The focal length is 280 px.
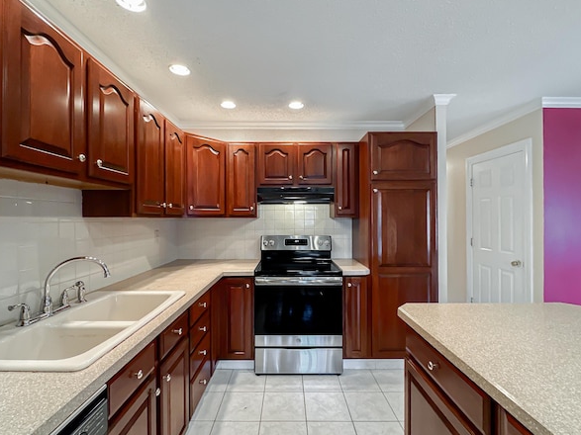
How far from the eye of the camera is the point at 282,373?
8.00ft

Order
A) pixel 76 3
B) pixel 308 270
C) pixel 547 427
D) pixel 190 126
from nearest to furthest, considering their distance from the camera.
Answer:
pixel 547 427
pixel 76 3
pixel 308 270
pixel 190 126

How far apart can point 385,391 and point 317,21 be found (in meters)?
2.61

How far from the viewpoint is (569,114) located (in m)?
2.46

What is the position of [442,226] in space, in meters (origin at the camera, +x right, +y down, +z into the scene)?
(1.33, 0.08, 2.46)

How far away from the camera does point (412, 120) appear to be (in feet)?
9.47

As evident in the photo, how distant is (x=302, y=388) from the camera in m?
2.27

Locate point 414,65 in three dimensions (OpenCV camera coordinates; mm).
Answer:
(848, -1044, 1907)

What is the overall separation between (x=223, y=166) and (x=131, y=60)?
114 centimetres

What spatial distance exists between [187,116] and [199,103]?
41cm

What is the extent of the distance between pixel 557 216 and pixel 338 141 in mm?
2062

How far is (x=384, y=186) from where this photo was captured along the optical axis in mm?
2451

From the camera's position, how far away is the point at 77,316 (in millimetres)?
1405

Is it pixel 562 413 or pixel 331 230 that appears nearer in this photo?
pixel 562 413

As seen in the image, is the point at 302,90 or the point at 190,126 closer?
the point at 302,90

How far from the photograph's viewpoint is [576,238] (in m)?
2.45

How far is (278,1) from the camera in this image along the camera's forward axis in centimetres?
132

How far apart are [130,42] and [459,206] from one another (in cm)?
394

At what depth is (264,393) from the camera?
2.19 m

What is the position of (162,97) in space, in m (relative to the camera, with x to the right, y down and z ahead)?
(-1.11, -1.04, 2.38)

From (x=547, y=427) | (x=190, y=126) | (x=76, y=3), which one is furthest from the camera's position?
(x=190, y=126)

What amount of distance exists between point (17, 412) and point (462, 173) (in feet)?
14.2

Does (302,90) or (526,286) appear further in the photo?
(526,286)
